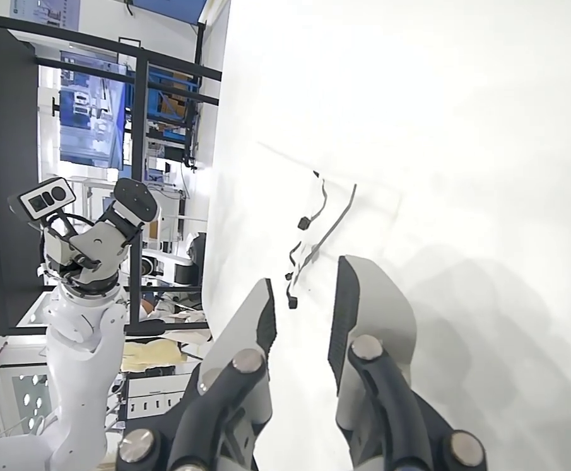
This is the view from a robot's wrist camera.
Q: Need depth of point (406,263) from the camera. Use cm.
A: ~13.1 cm
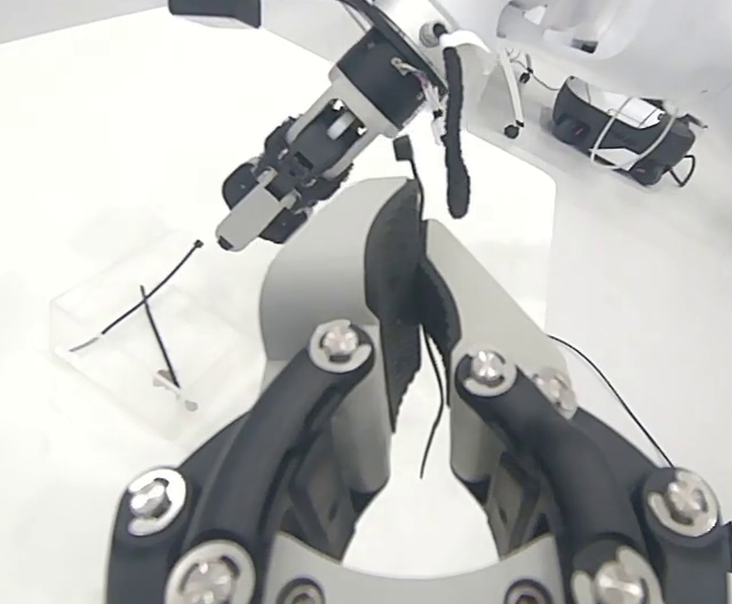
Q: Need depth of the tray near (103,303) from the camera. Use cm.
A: ~36.9 cm
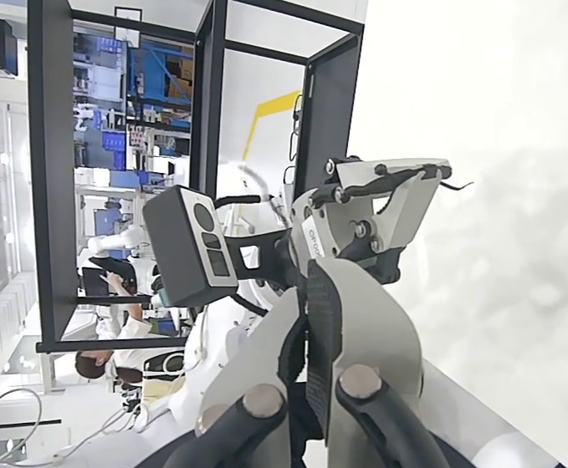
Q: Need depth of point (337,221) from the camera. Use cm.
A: ~25.5 cm
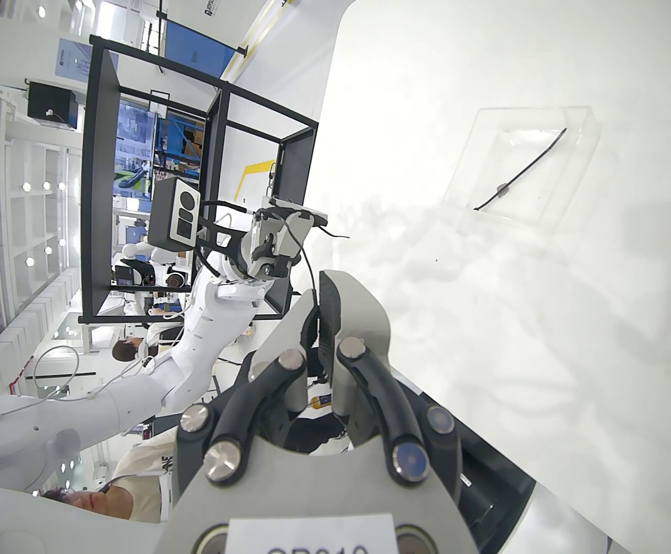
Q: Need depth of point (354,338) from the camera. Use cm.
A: ~8.6 cm
